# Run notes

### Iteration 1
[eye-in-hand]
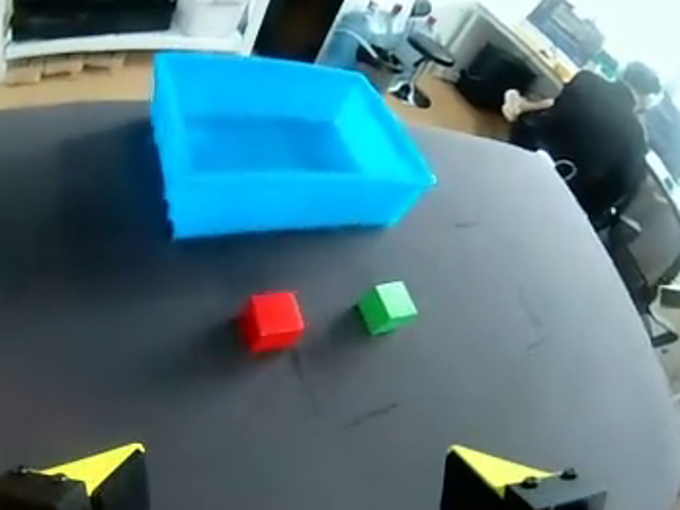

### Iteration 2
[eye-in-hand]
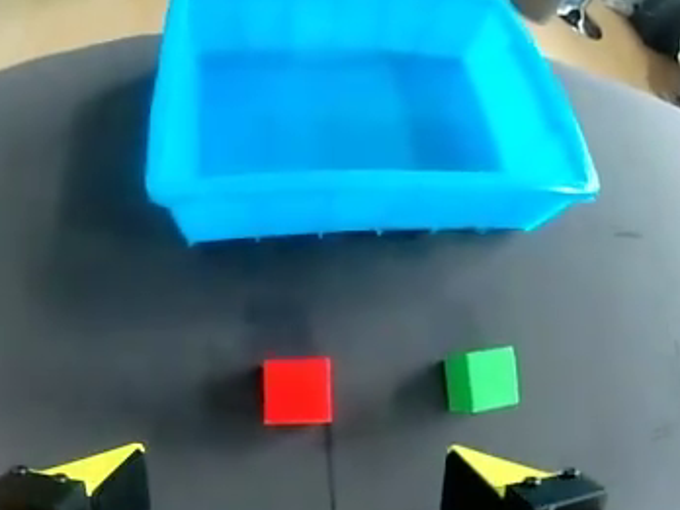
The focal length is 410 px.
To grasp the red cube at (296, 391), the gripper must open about 3 cm.
